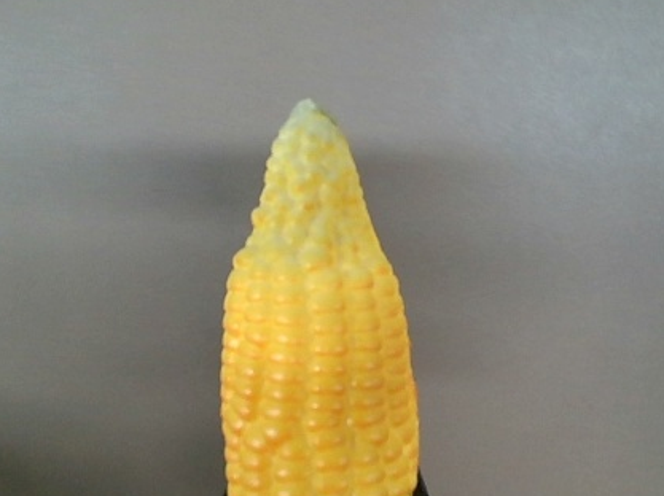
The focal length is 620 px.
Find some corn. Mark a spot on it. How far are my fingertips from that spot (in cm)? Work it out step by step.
Where the fingertips would meet: pixel (331, 488), depth ≈ 16.4 cm
Corn: pixel (320, 393), depth ≈ 12.2 cm
Forward = object depth - fingertip depth = 12.2 - 16.4 = -4.2 cm
Right of the fingertips ≈ 0.1 cm
Down from the fingertips ≈ -3.4 cm
Straight-line distance = √(forward² + right² + down²) = √((-4.2)² + 0.1² + (-3.4)²) = 5.4 cm
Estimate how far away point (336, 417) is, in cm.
12.3
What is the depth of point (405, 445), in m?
0.132
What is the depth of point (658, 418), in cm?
31.7
